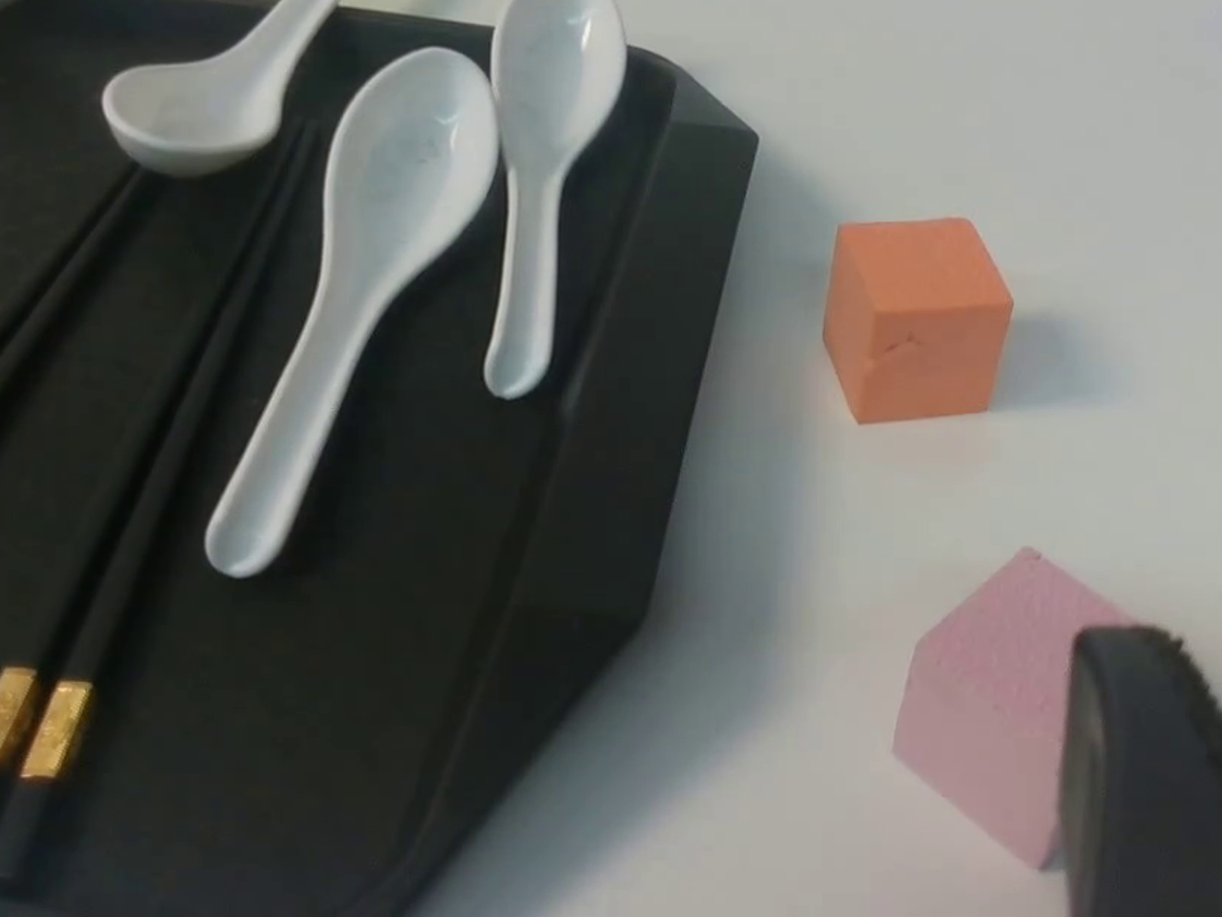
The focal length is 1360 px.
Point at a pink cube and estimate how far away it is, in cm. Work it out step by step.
Pixel: (1002, 709)
Endpoints: (961, 812), (1050, 562)
Apparent size = sqrt((1050 - 961)^2 + (812 - 562)^2) = 265 px
Real size: about 4.9 cm
Distance = focal length * real size / apparent size = 1360 * 4.9 / 265 = 25.1 cm
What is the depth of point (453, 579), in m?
0.291
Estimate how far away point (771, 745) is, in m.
0.267
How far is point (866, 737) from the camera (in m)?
0.268
